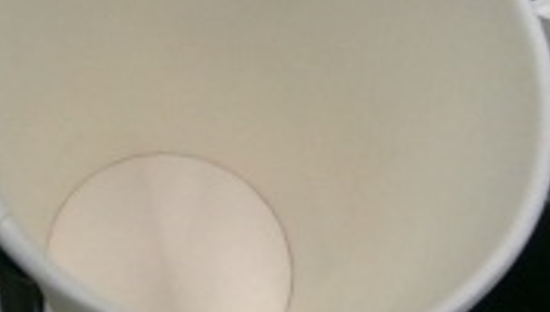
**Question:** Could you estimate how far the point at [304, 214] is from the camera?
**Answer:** It's about 0.13 metres away.

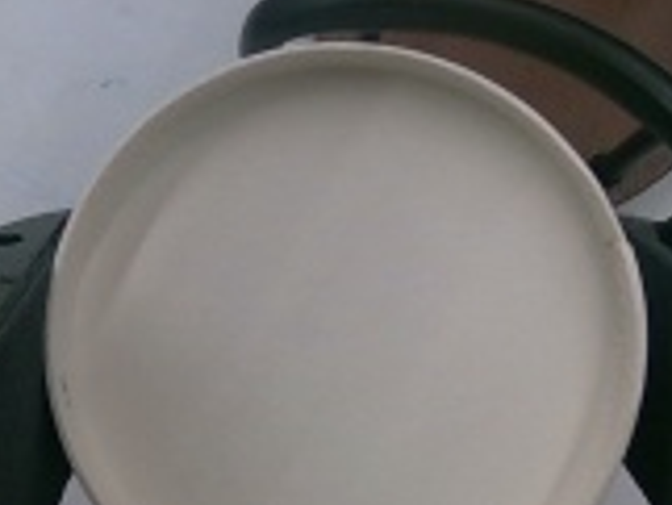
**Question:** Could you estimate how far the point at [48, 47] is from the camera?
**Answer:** It's about 0.25 metres away.

